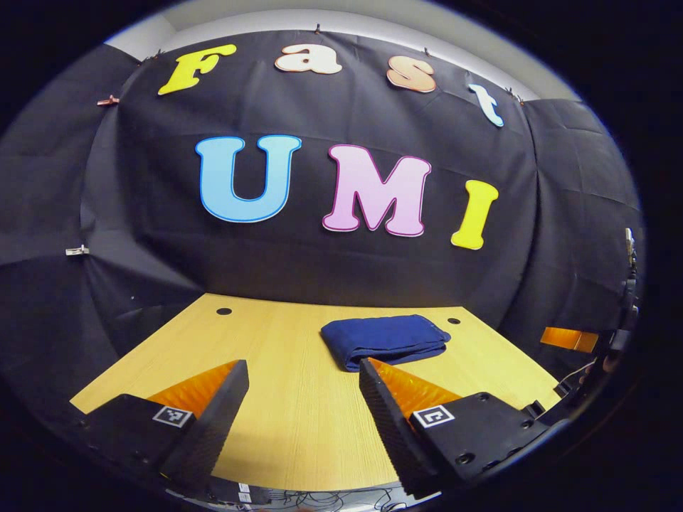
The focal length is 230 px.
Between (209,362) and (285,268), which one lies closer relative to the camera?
(209,362)

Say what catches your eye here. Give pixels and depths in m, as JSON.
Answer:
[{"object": "pale wooden table", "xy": [278, 370], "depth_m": 0.474}, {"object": "dark blue denim jeans", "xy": [385, 340], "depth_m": 0.596}]

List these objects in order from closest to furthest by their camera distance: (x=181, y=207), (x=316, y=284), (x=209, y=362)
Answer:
(x=209, y=362)
(x=181, y=207)
(x=316, y=284)

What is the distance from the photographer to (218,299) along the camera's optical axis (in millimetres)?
778

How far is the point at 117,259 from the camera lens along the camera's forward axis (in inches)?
21.33

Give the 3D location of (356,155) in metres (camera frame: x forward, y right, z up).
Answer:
(0.625, 0.054, 0.342)

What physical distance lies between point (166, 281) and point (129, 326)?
0.276 m

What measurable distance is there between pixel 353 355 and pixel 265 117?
31.27 inches

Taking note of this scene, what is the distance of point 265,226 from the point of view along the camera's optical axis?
0.677 metres

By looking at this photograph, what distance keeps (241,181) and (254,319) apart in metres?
0.508

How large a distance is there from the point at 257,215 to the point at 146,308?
2.215 ft

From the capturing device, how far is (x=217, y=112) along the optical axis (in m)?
0.495

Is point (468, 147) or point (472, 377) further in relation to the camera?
point (468, 147)

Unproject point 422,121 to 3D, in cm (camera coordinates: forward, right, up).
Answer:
(61.0, 29.3, 50.6)

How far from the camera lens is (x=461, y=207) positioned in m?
0.727

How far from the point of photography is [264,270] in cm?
75.5

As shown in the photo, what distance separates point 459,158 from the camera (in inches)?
26.22

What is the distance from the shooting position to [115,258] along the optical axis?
1.753 ft
